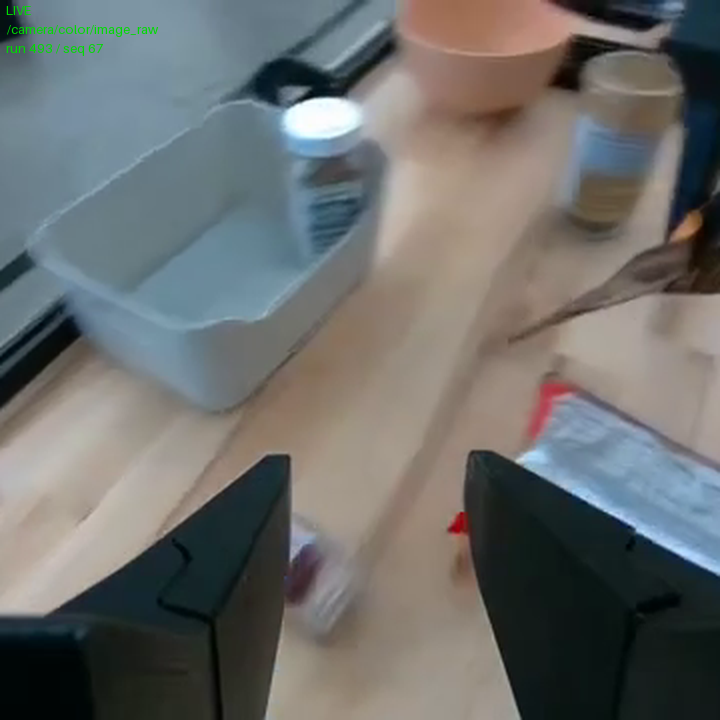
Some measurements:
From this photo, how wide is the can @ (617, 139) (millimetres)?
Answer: 51 mm
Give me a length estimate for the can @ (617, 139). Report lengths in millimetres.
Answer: 113 mm
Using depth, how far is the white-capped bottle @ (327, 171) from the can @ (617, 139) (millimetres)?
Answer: 188 mm
